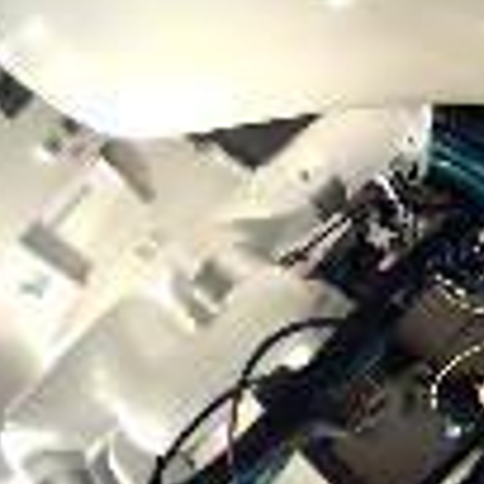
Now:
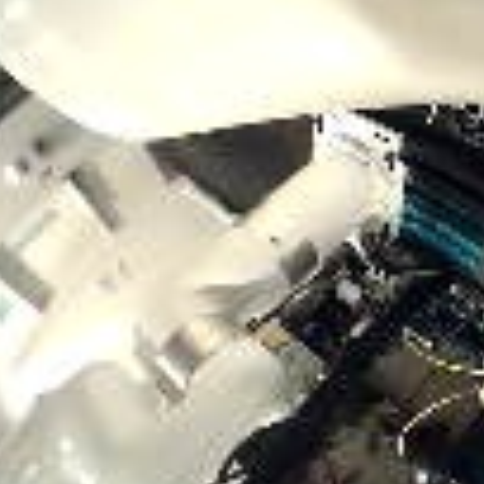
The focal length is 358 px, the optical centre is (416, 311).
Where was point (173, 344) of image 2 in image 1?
[205, 274]
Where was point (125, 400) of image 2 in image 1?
[159, 329]
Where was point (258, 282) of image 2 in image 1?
[289, 214]
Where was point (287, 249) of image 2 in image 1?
[316, 185]
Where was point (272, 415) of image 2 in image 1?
[304, 341]
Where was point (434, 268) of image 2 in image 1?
[464, 208]
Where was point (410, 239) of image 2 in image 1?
[439, 178]
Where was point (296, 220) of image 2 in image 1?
[326, 153]
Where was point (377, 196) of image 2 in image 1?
[406, 133]
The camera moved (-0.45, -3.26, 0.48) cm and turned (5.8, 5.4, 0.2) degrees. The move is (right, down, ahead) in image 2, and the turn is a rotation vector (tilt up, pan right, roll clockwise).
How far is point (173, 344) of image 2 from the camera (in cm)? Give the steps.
In image 1: (205, 274)
Lens distortion: too large to triangulate
Depth: about 26.0 cm
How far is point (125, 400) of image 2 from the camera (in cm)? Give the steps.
In image 1: (159, 329)
Lens distortion: too large to triangulate
Depth: about 23.7 cm
